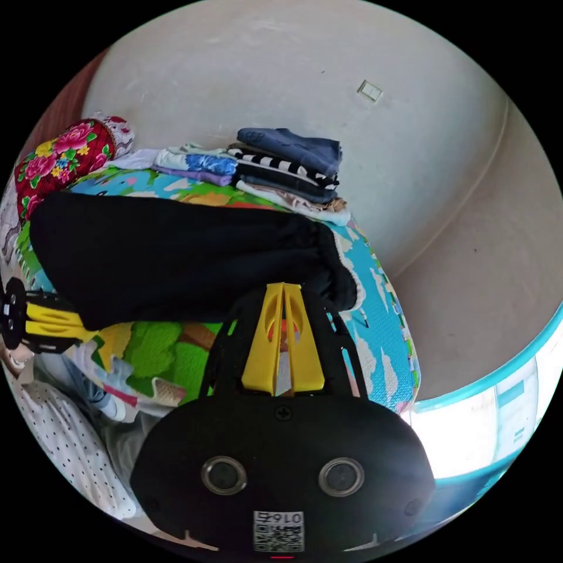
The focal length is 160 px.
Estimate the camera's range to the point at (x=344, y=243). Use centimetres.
72.8 cm.

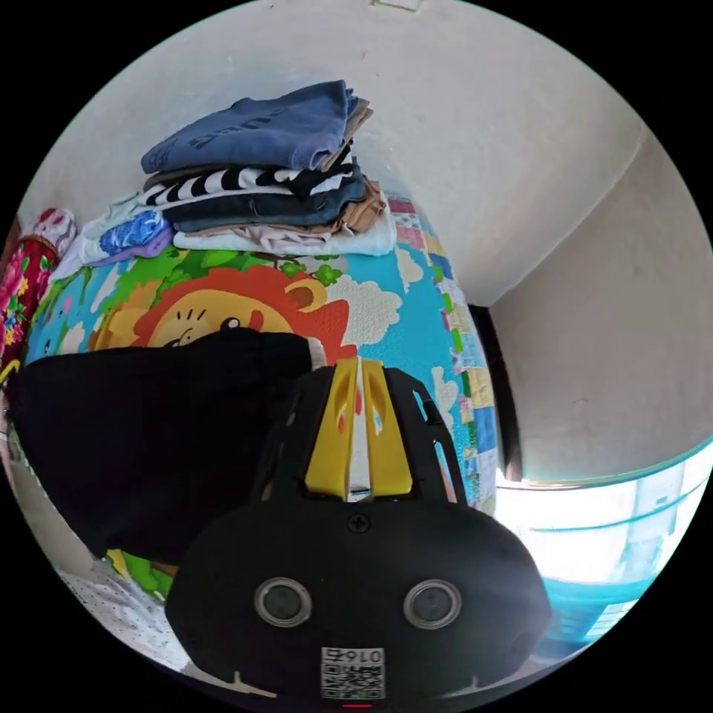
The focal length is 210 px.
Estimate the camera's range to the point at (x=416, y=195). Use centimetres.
72.1 cm.

